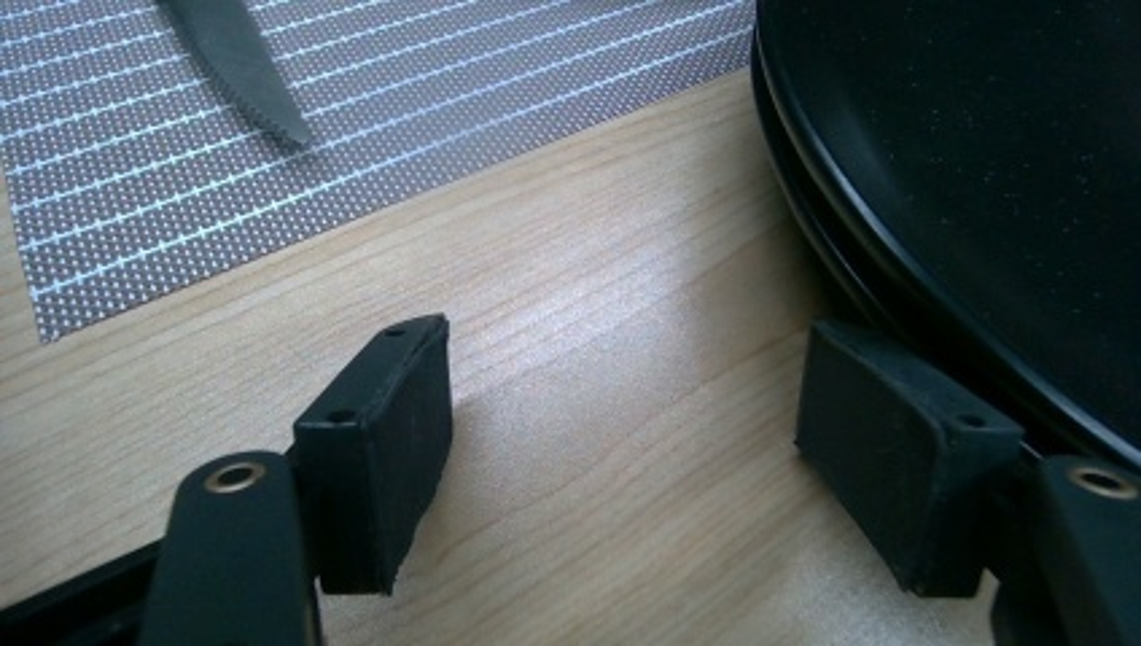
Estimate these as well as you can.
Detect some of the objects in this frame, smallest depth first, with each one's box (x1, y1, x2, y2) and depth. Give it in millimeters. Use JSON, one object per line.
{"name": "black plate", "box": [753, 0, 1141, 468], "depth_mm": 117}
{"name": "gray woven placemat", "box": [0, 0, 753, 342], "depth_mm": 131}
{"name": "knife", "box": [159, 0, 312, 145], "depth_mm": 152}

